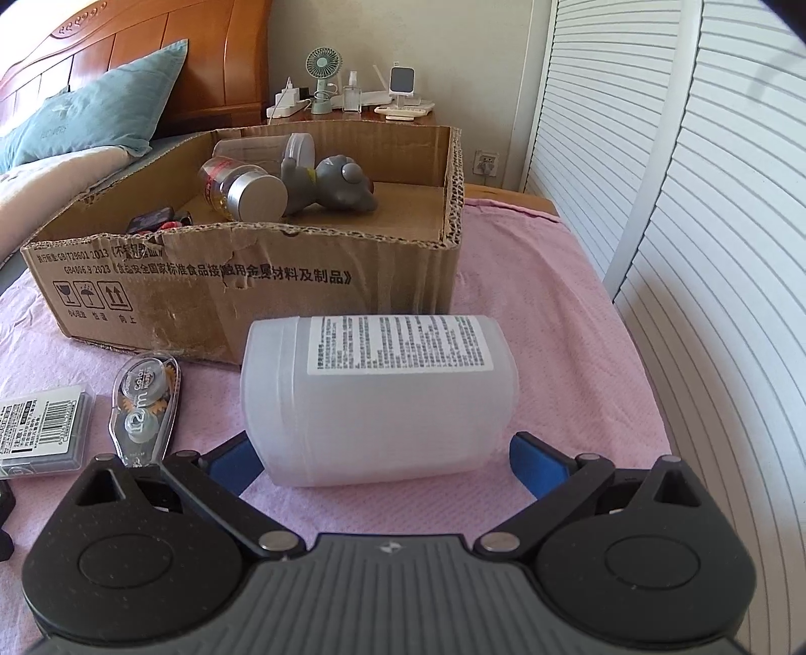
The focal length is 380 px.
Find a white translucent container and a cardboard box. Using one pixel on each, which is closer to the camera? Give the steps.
White translucent container: at (378, 398), depth ≈ 10.5 cm
Cardboard box: at (252, 282), depth ≈ 13.8 cm
Compare the depths: 10.5 < 13.8
Answer: white translucent container
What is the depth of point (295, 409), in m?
0.103
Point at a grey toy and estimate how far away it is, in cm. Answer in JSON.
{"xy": [328, 187], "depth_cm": 25.5}
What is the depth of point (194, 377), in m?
0.176
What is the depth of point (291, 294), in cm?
14.0
